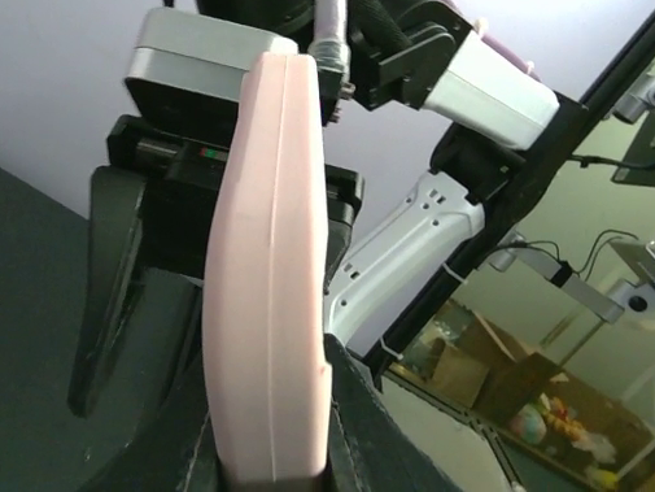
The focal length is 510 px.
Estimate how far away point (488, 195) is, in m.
0.443
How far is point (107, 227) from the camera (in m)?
0.172
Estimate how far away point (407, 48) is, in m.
0.257
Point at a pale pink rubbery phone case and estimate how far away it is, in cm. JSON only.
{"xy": [265, 368], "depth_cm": 5.3}
